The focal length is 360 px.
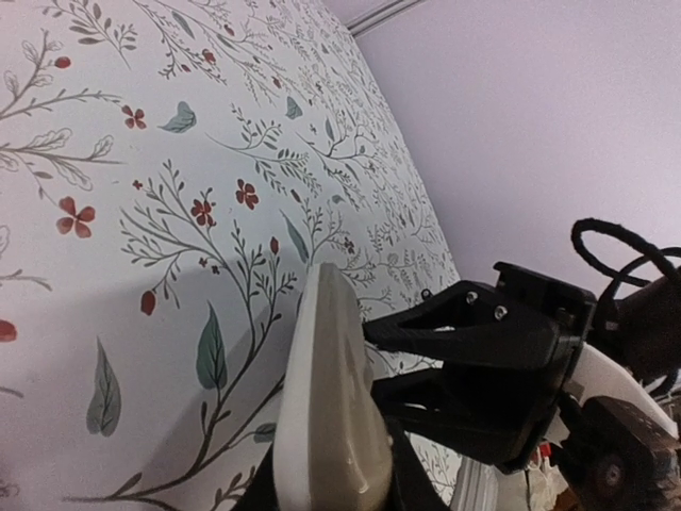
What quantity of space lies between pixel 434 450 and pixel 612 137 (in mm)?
677

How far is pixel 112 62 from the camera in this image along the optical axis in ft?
0.393

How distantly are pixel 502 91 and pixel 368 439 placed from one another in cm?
75.7

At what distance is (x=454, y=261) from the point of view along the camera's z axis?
719 millimetres

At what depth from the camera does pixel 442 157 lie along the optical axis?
702mm

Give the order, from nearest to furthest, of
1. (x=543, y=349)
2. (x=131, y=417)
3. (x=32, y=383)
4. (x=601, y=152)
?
(x=32, y=383)
(x=131, y=417)
(x=543, y=349)
(x=601, y=152)

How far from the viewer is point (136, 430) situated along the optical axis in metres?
0.085

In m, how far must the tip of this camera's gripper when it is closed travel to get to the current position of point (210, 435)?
0.046

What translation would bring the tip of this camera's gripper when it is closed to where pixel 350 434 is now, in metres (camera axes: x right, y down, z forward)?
(0.002, -0.020, -0.037)

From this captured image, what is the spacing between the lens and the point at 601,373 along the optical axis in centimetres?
12.4

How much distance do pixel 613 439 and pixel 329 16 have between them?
0.693m

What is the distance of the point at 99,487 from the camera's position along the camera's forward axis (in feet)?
0.221

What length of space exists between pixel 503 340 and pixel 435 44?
744mm

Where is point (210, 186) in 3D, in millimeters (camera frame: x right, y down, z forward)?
(-57, -29, 154)

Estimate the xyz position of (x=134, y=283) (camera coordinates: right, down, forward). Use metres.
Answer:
(-0.065, 0.011, 0.105)

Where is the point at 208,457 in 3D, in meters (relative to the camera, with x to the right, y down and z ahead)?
(-0.043, 0.068, 0.102)

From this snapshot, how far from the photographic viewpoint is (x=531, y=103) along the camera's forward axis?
618 mm

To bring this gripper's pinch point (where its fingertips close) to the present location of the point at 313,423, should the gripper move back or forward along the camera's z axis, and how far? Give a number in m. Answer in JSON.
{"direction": "back", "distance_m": 0.035}

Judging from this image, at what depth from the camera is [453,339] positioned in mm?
132

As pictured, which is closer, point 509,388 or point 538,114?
point 509,388

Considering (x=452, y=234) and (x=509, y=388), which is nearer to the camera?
(x=509, y=388)

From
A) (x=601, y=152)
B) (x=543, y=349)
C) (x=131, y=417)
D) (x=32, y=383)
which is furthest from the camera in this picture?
(x=601, y=152)

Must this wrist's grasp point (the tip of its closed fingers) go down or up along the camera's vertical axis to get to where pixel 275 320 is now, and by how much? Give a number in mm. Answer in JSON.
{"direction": "up", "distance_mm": 20}

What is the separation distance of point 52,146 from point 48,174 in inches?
0.42

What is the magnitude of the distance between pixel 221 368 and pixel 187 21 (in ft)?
0.642

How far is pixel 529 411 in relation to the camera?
0.135 metres

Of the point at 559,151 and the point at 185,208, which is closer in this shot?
the point at 185,208
